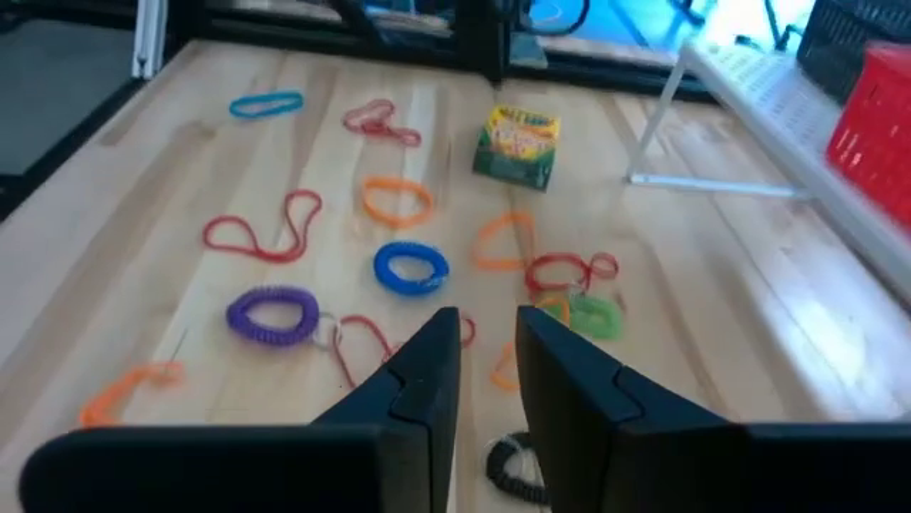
Does the purple coil seen at (x=276, y=337) fit in 5in of space side to side? Return a boolean. -> true
Work out which of the purple coil seen at (x=276, y=337) and the white perforated metal rack seen at (x=757, y=83) is closer to the camera. -> the purple coil
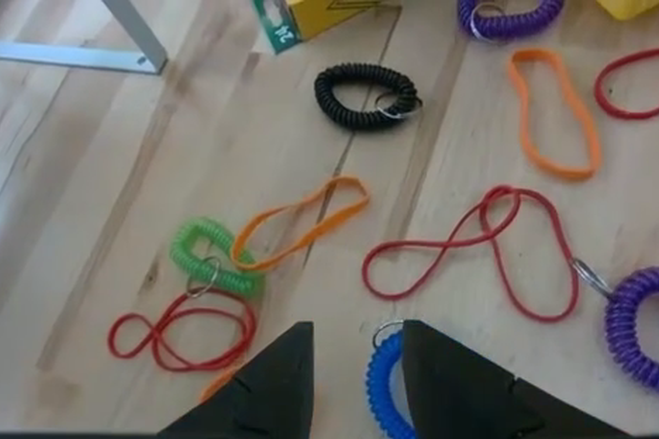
Does the black coil seen at (x=349, y=72) fit in 3in of space side to side? Return a boolean. -> true
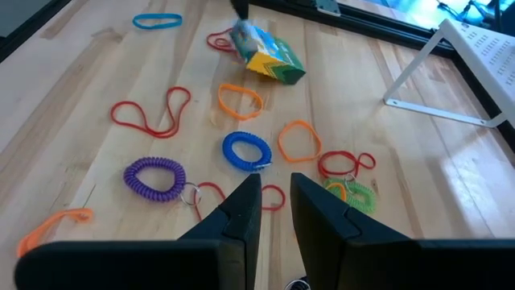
Does the blue coil seen at (x=238, y=136) fit in 4in of space side to side? Return a boolean. -> true
